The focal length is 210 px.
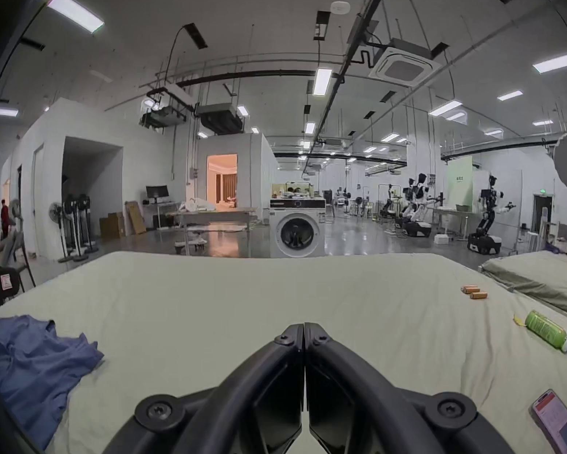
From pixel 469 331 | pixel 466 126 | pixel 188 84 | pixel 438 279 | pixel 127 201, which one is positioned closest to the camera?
pixel 469 331

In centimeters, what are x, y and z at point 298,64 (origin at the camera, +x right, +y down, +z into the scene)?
(28.9, -491.2, 503.2)

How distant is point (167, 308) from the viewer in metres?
0.513

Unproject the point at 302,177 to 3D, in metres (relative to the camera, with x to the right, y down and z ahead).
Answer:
(0.737, -1.976, 8.167)

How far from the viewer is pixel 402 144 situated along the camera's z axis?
7.618 metres

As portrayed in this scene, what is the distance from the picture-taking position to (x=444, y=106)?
3.475 m

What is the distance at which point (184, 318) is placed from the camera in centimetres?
47.3

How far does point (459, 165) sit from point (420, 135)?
7.811 ft

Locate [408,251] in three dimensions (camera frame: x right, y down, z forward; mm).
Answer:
(2127, 419, 3098)

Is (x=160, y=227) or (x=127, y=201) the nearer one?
(x=127, y=201)

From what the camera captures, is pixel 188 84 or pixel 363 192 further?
pixel 363 192

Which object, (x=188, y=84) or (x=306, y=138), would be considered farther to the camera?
(x=306, y=138)

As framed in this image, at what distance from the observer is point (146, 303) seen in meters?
0.523

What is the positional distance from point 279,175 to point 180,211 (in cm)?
660.8

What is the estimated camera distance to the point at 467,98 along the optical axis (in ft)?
14.987

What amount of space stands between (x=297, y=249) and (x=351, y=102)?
8.200 metres

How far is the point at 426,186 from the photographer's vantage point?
401.2 cm

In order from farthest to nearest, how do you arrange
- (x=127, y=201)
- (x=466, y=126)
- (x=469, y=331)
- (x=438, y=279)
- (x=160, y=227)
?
(x=466, y=126) > (x=160, y=227) > (x=127, y=201) > (x=438, y=279) > (x=469, y=331)

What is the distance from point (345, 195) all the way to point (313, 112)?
4397mm

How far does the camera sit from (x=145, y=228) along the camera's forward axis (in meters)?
5.041

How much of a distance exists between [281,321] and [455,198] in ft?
18.864

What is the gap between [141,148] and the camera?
4852 mm

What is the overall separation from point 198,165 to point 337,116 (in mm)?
6480
